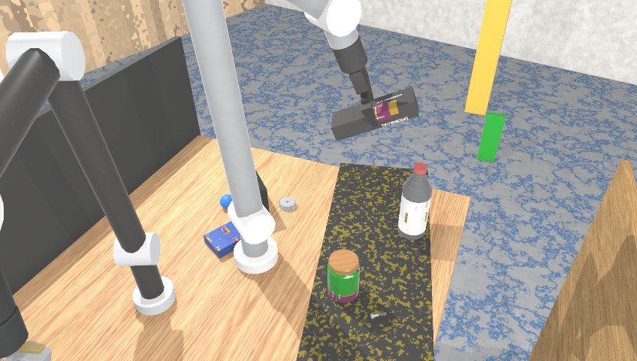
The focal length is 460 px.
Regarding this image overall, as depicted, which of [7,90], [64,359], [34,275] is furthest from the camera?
[34,275]

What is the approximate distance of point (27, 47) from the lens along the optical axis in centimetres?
59.2

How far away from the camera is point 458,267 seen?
7.086 ft

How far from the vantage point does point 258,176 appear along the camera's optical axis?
1207mm

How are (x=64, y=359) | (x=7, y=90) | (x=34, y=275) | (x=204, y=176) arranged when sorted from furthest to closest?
(x=204, y=176) → (x=34, y=275) → (x=64, y=359) → (x=7, y=90)

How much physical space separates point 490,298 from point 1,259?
1.79m

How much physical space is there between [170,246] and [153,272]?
207mm

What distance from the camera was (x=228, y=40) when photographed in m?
0.77

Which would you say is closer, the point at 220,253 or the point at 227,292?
the point at 227,292

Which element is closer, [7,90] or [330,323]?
[7,90]

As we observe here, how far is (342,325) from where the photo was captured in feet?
3.14

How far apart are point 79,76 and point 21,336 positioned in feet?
1.12

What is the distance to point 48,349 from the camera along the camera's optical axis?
1.687 feet

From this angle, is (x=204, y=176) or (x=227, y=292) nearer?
(x=227, y=292)

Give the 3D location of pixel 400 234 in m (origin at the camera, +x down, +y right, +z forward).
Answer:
(0.136, 0.208, 1.164)

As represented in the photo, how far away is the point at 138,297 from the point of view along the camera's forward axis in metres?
0.98

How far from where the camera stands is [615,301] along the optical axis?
2.924ft

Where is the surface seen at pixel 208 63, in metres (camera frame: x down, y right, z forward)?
(-0.194, -0.183, 0.767)

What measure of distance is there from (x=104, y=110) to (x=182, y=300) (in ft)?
1.71

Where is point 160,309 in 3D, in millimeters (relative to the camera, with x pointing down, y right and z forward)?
(273, -336, 979)

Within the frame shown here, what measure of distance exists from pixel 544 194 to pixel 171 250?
2.17 metres

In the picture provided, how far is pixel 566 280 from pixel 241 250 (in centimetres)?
92.8

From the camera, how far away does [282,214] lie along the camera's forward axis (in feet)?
4.05
